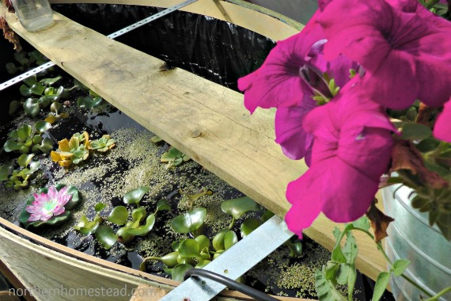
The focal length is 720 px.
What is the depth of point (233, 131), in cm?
114.6
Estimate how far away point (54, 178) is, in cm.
149.3
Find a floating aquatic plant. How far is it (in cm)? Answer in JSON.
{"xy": [123, 219], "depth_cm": 130.2}
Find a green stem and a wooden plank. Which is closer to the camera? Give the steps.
Green stem: at (392, 264), depth ≈ 73.8 cm
Wooden plank: at (187, 118), depth ≈ 120.0 cm
Depths: 73.8 < 120.0
Answer: green stem
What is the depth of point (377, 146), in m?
0.630
